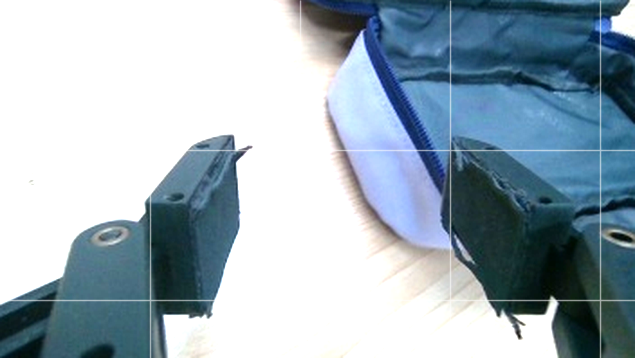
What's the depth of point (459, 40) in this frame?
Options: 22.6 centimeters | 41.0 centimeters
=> 22.6 centimeters
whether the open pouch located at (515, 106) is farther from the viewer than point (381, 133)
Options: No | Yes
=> Yes
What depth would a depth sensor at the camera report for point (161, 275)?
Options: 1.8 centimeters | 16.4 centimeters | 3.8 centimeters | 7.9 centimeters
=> 7.9 centimeters
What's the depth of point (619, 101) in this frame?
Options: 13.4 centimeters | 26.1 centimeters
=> 26.1 centimeters
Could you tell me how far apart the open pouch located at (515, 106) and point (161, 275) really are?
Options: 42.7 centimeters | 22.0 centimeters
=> 22.0 centimeters
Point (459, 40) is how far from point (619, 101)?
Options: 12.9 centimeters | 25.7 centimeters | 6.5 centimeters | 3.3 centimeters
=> 12.9 centimeters
